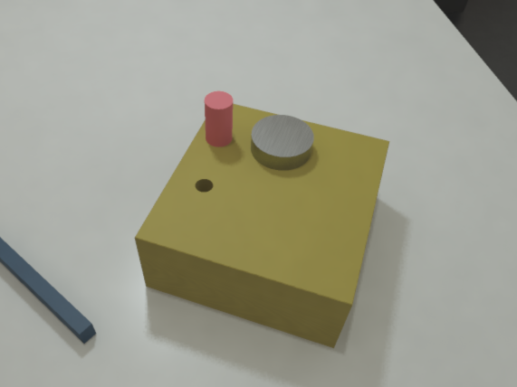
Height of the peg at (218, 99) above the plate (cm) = 4.1
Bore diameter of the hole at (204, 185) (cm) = 1.4
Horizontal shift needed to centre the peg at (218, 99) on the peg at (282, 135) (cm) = 5.4
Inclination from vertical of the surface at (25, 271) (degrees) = 90
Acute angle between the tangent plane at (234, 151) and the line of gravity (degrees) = 90
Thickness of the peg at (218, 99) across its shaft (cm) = 2.3
